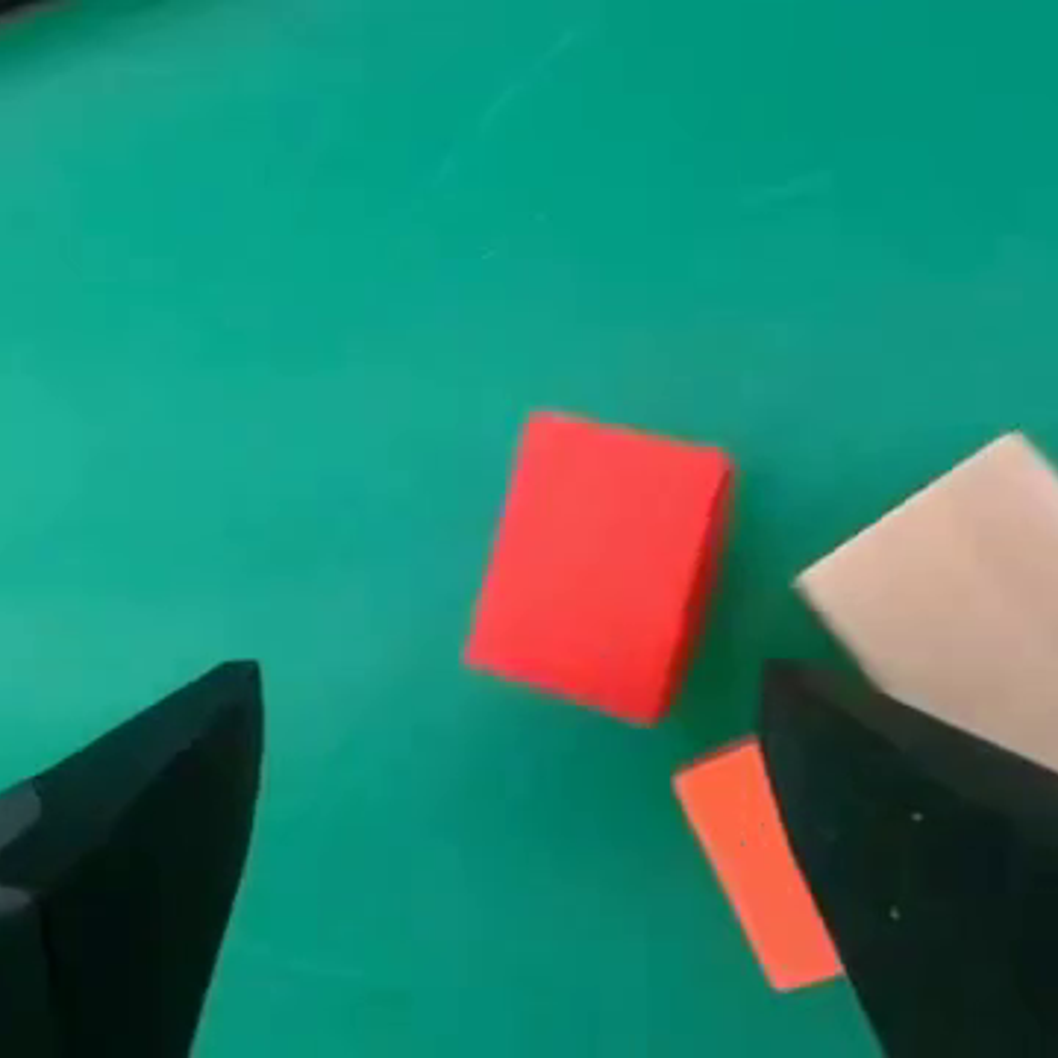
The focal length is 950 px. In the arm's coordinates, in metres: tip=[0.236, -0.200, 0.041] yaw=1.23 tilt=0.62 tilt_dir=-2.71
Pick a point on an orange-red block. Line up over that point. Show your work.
Orange-red block: at (721, 789)
Where the gripper would land: (566, 678)
Gap right in the image ≈ 0.019 m
Gap up in the image ≈ -0.015 m
Image right, in the arm's axes = (cos(yaw), sin(yaw)) = (cos(1.23), sin(1.23)) = (0.334, 0.942)
Image up, in the arm's axes = (-sin(yaw), cos(yaw)) = (-0.942, 0.334)
Move = gap right * image right + gap up * image up = 0.019 * (0.334, 0.942) + (-0.015) * (-0.942, 0.334) = (0.020, 0.013) m
Target = tip + move = (0.236, -0.200) + (0.020, 0.013) = (0.256, -0.187) m
Distance to move = sqrt(0.020^2 + 0.013^2) = 0.024 m
Already lined up (within 0.02 m)? 0.024 >= 0.02, so no
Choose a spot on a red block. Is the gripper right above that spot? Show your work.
Red block: at (609, 533)
Where the gripper would land: (566, 678)
Gap right in the image ≈ 0.006 m
Gap up in the image ≈ 0.020 m
Image right, in the arm's axes = (cos(yaw), sin(yaw)) = (cos(1.23), sin(1.23)) = (0.334, 0.942)
Image up, in the arm's axes = (-sin(yaw), cos(yaw)) = (-0.942, 0.334)
Move = gap right * image right + gap up * image up = 0.006 * (0.334, 0.942) + 0.020 * (-0.942, 0.334) = (-0.017, 0.012) m
Target = tip + move = (0.236, -0.200) + (-0.017, 0.012) = (0.219, -0.188) m
Distance to move = sqrt((-0.017)^2 + 0.012^2) = 0.021 m
Lined up (within 0.02 m)? 0.021 >= 0.02, so no
